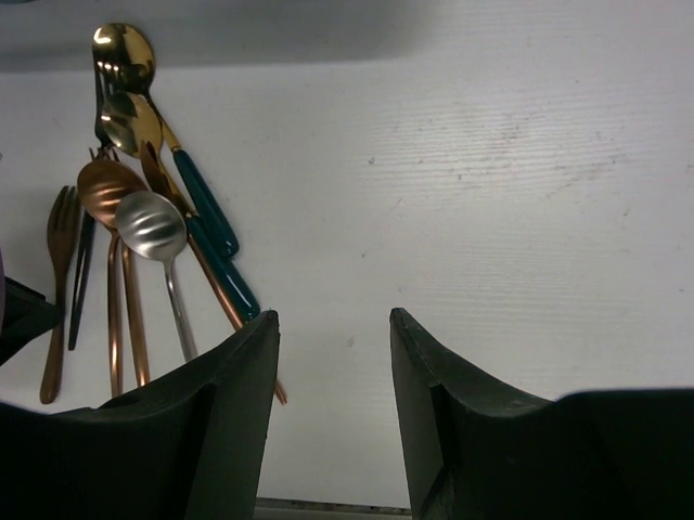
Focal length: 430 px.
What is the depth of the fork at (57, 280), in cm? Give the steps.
True size ≈ 16.4 cm
Edge pixels: (48, 402), (65, 186)
Size in pixels = sqrt((65 - 48)^2 + (402 - 186)^2) = 217 px
Depth = focal length * true size / size in pixels = 430 * 16.4 / 217 = 32.5 cm
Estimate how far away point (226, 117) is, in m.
0.299
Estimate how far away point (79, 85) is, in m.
0.312
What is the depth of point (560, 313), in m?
0.276
